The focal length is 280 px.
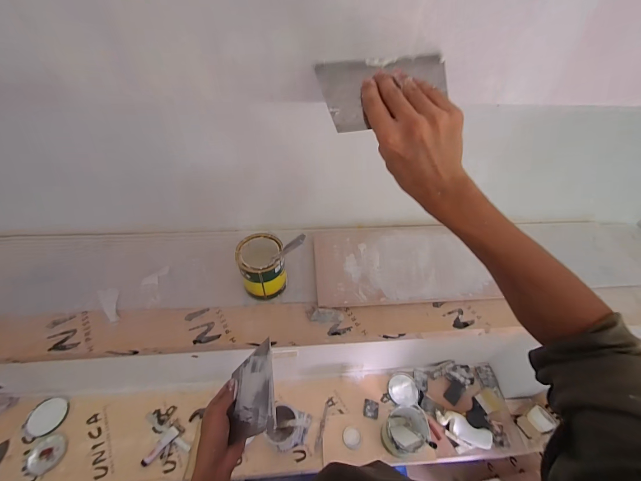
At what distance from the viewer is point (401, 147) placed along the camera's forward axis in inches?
10.12

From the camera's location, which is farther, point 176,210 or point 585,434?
point 176,210

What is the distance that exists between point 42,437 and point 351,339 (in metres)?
1.745

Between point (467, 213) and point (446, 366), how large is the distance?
1695mm

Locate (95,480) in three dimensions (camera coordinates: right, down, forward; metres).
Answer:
(-1.005, 1.072, 1.263)

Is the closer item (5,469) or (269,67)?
(269,67)

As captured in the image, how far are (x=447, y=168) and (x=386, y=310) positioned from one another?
0.488 m

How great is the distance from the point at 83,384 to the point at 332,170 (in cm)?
178.9

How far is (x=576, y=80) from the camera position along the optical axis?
0.349m

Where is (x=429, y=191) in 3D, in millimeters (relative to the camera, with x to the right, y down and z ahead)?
(111, -50, 286)

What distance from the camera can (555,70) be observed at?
1.107 ft

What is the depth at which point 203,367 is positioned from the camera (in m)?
1.617

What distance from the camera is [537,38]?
1.030 feet

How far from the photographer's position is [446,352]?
1.717 meters

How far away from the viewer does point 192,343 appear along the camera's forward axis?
2.073 feet

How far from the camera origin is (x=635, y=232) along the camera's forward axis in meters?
0.922

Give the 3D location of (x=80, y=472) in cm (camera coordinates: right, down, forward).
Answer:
(-108.7, 105.0, 128.3)

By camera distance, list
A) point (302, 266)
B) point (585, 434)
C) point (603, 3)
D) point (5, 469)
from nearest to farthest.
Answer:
1. point (585, 434)
2. point (603, 3)
3. point (302, 266)
4. point (5, 469)

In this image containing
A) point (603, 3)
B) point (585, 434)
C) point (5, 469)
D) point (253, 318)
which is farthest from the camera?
point (5, 469)

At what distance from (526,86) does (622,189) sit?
92.3cm

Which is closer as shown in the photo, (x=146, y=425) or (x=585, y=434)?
(x=585, y=434)

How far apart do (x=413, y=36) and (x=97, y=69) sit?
700 mm

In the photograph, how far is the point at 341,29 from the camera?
29.2 cm
